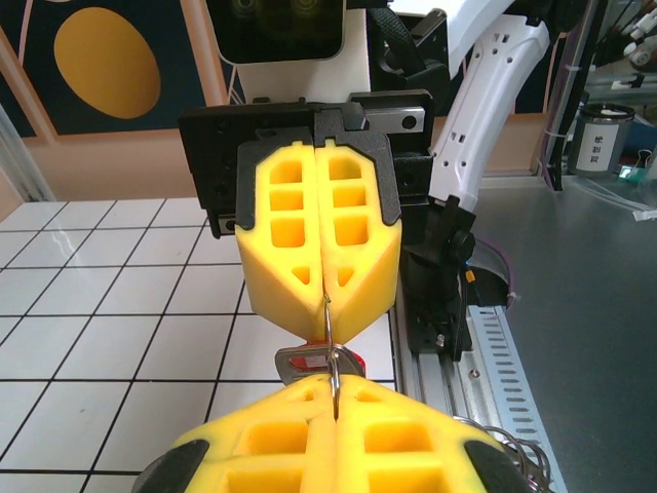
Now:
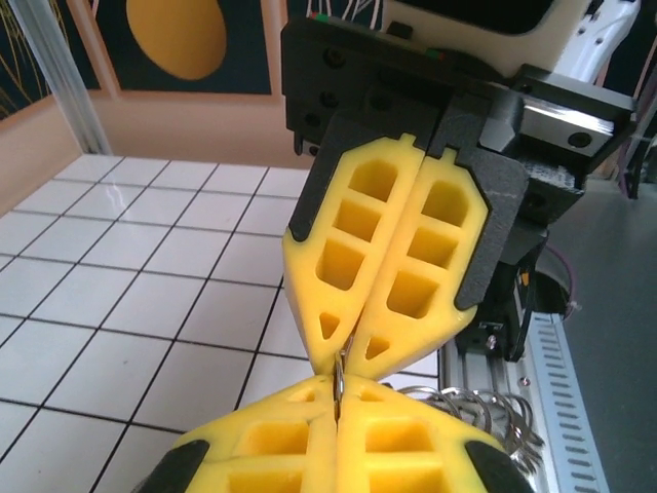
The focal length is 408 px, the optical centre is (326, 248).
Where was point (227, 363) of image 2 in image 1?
[188, 396]
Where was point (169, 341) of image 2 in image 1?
[128, 382]
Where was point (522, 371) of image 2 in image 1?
[471, 364]
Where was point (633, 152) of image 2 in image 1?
[552, 148]
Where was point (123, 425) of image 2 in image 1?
[84, 476]
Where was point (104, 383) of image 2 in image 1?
[61, 435]
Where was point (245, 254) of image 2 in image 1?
[199, 285]
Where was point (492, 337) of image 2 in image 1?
[441, 336]
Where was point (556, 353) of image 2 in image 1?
[502, 343]
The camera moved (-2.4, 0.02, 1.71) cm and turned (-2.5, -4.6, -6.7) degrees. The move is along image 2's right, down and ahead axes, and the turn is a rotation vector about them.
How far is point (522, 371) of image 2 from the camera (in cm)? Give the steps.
Match in image 1: (471, 364)
Lens distortion: small
With the camera's turn undone = (471, 364) rotated by (2.5, 4.6, 6.7) degrees = (493, 367)
Shift in x = 493 - 522 = -29 px
Pixels from centre = 493 - 326 = 167 px
Depth = (focal length * move right - pixels from centre * move ahead) / shift = (408 * (-2.4) - 167 * 1.71) / (-29) = (-979.2 - 285.57) / (-29) = -1264.77 / (-29) = 43.6 cm
